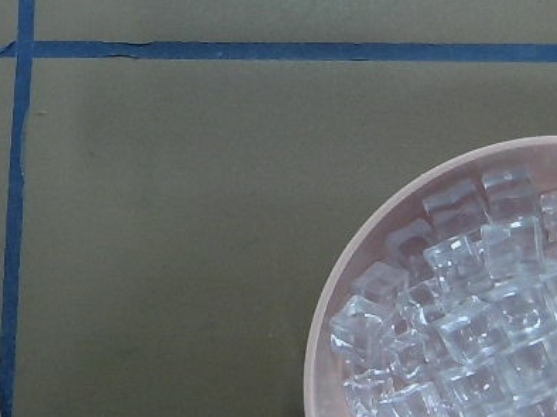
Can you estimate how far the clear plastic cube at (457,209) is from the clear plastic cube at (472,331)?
56 mm
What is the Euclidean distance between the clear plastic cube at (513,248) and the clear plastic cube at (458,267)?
25 mm
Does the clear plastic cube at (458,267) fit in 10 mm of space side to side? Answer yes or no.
no
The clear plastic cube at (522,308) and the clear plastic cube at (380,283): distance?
63 mm
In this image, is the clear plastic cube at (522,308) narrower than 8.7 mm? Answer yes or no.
no
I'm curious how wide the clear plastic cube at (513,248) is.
25 mm
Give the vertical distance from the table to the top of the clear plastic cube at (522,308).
63 mm
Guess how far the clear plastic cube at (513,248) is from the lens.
292 mm
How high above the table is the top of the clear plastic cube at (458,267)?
63 mm
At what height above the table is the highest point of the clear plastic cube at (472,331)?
60 mm
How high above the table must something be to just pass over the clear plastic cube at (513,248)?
65 mm
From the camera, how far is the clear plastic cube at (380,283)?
316 mm
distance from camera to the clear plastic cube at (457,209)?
304 mm
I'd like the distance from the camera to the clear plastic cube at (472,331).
297 mm
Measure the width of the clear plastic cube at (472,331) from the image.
26 mm
